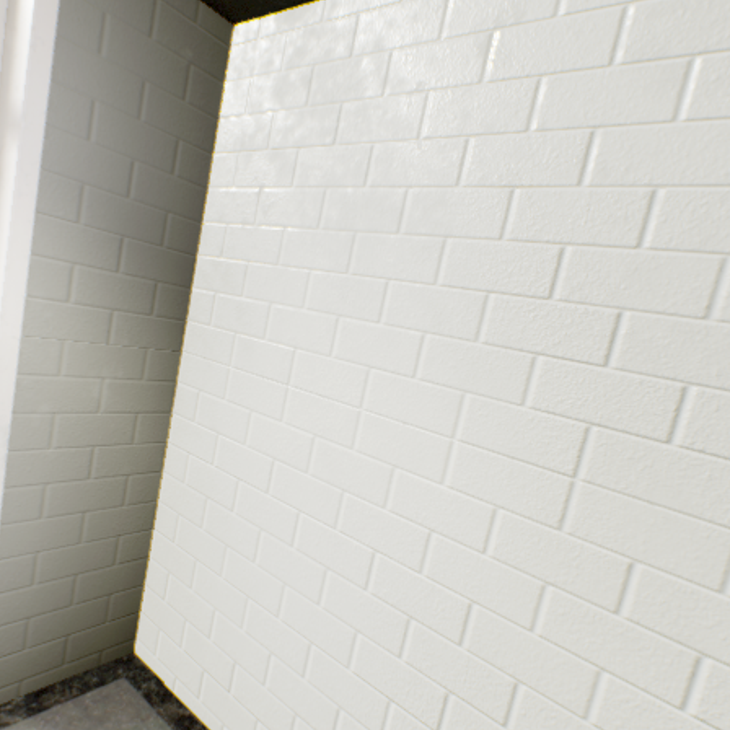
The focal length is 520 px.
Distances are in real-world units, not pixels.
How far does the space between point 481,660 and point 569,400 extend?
0.89 meters

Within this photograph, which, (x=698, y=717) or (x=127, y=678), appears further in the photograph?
(x=127, y=678)

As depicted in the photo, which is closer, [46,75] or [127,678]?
[46,75]

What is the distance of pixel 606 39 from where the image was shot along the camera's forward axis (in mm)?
1609

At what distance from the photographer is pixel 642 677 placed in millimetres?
1408

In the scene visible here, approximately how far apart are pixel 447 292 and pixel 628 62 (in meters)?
0.79

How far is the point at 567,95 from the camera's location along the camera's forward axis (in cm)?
166

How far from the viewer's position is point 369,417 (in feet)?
6.53

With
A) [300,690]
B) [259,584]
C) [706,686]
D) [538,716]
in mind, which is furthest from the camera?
[259,584]

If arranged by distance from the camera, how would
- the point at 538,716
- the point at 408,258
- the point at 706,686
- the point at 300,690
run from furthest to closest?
1. the point at 300,690
2. the point at 408,258
3. the point at 538,716
4. the point at 706,686

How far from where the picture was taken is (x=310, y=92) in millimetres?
2282

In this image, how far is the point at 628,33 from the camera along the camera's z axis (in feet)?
5.17

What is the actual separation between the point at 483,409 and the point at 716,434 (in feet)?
2.04

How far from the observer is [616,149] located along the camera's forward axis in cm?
157

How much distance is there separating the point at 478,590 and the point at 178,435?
1724mm

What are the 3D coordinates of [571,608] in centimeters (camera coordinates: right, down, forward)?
(60, 72, 152)

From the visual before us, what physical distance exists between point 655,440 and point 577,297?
46 cm

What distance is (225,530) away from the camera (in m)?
2.42

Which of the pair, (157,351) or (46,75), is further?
(157,351)

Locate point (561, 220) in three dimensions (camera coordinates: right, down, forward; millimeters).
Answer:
(584, -425, 1638)

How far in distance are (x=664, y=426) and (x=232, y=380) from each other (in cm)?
177

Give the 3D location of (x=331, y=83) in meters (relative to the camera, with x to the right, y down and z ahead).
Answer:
(-0.14, -1.14, 2.22)

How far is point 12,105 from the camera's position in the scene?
6.47 feet
